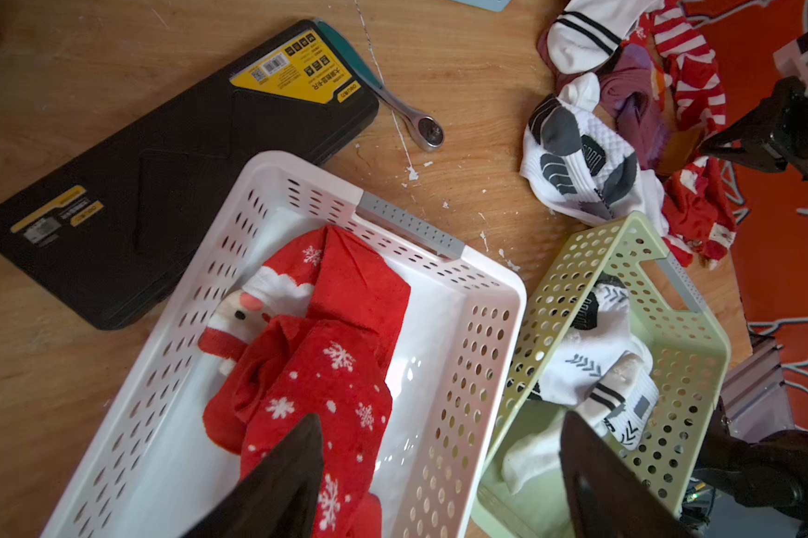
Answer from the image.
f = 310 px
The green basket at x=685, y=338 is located 41.6 centimeters from the end effector's fingertips.
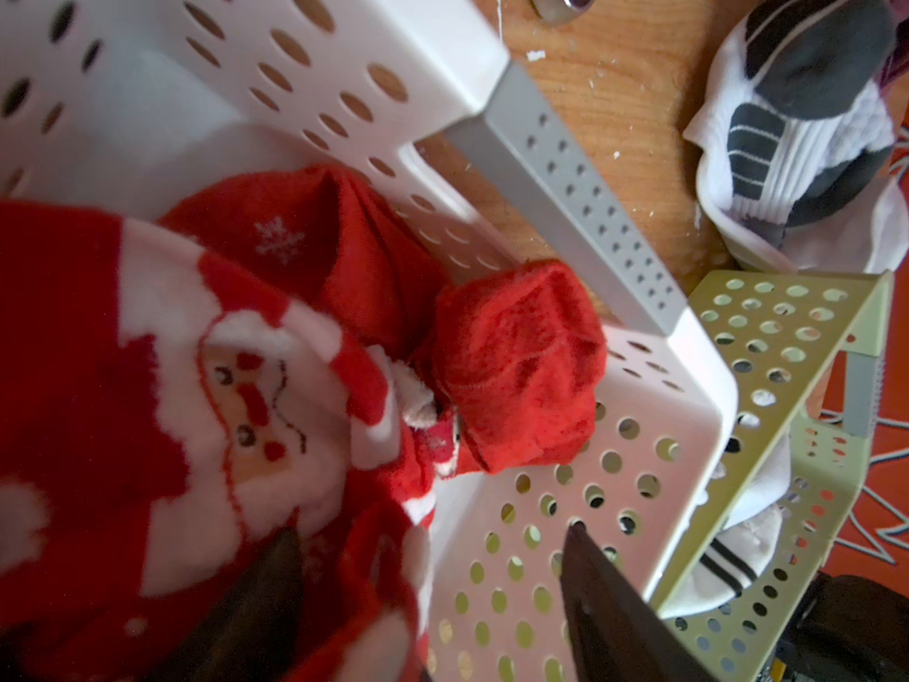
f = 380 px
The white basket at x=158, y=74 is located 13.1 centimeters from the end effector's fingertips.
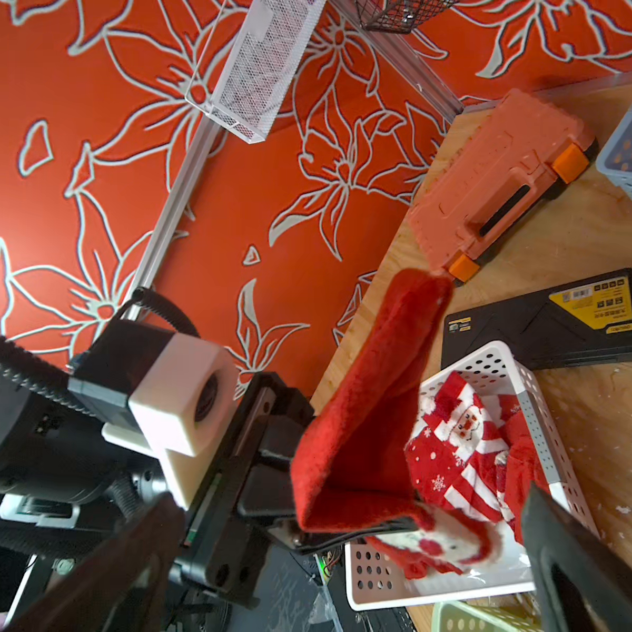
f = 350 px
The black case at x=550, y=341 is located 39.0 centimeters from the end effector's fingertips.
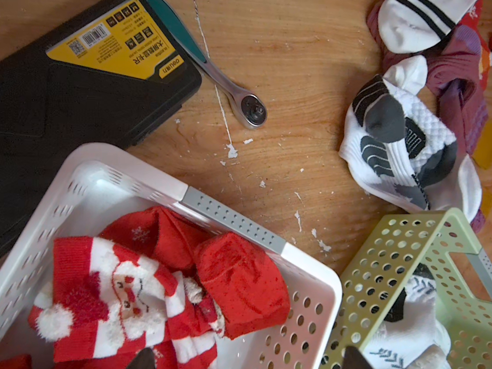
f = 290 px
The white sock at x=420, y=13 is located 39.0 centimeters from the end effector's fingertips.
